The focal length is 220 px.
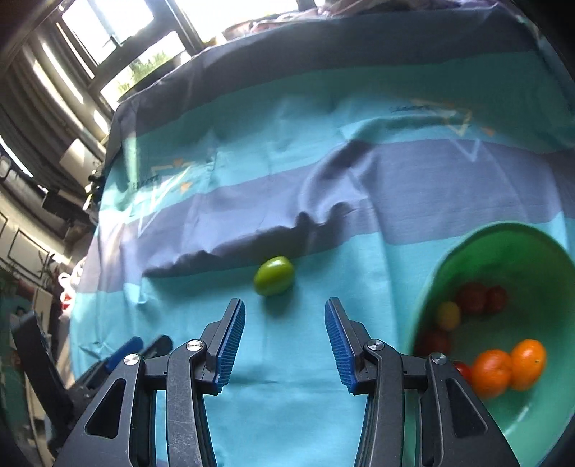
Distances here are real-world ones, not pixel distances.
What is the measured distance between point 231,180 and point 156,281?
19.4 cm

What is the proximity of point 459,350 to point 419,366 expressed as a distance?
126 millimetres

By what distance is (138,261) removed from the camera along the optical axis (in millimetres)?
321

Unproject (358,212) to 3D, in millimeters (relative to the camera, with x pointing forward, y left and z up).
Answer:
(201, -68, 33)

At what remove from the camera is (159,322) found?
24.7cm

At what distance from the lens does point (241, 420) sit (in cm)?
16.5

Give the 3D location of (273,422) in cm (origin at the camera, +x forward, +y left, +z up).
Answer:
(15.8, 1.2, -16.3)

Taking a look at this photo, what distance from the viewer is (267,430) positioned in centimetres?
15.4

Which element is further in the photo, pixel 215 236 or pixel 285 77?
pixel 285 77

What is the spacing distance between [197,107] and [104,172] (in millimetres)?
381

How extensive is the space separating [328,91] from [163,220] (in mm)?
401

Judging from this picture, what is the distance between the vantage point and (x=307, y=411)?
156 mm

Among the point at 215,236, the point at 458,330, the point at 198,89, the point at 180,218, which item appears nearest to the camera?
the point at 458,330

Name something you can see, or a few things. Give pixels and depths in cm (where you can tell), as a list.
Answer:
- green bowl (539, 413)
- yellow fruit (448, 315): 13.8 cm

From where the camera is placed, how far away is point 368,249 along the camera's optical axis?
18.2cm

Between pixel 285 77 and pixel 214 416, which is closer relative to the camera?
pixel 214 416

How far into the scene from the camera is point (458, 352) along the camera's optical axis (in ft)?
0.43

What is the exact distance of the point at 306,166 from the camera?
30.4 cm
